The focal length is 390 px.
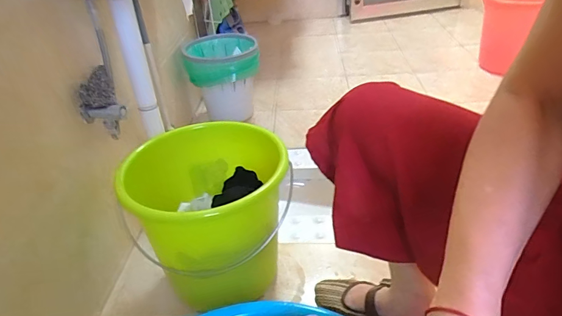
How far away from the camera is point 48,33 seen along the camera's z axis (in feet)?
2.30

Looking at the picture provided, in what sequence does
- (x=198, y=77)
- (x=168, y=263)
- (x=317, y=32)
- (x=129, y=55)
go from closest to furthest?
(x=168, y=263), (x=129, y=55), (x=198, y=77), (x=317, y=32)

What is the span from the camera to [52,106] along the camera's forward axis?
68.6cm

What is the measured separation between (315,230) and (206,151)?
341 mm

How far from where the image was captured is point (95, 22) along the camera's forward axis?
74.2 cm

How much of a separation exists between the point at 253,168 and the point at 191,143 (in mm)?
162

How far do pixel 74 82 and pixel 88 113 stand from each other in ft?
0.21

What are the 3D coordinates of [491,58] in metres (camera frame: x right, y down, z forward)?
(0.880, -0.414, 1.623)

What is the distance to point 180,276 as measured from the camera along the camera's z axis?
70.1cm

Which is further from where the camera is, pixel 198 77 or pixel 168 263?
pixel 198 77

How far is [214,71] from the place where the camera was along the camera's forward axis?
1236 millimetres

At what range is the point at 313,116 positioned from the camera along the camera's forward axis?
1497mm

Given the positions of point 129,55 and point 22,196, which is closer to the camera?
point 22,196

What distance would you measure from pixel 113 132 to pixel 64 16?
0.777ft

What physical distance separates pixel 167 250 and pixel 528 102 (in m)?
0.56

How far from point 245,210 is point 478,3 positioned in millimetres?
2260

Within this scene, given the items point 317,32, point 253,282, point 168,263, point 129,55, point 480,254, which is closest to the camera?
point 480,254

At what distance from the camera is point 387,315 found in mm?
697

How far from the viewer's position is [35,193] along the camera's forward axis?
2.113 ft

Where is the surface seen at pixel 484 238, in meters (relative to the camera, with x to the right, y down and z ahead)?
(0.157, 0.062, 0.300)

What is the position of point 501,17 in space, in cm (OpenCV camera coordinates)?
(89.0, -56.6, 156.5)

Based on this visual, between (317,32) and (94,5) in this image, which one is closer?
(94,5)

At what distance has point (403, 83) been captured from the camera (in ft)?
5.48
